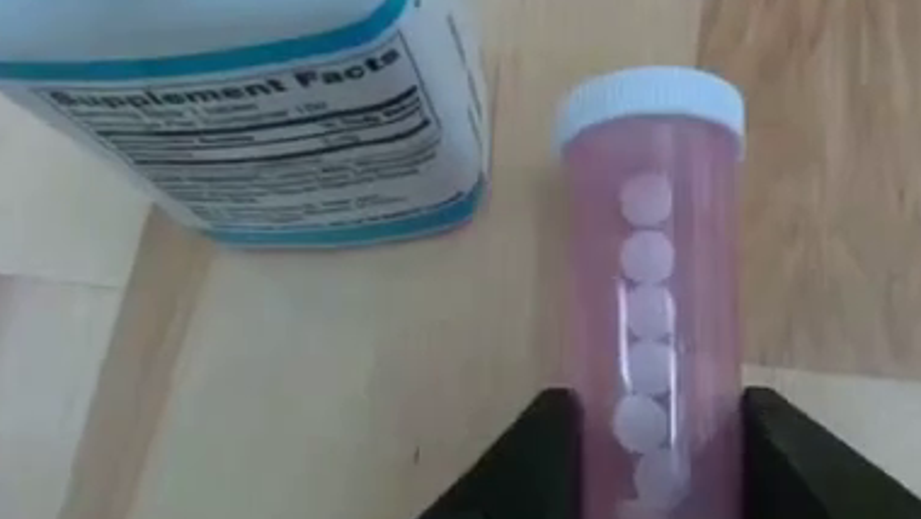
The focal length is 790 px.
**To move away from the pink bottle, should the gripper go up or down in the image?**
down

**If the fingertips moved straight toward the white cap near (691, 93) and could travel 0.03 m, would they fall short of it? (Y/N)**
Y

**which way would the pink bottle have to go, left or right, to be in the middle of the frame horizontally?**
left

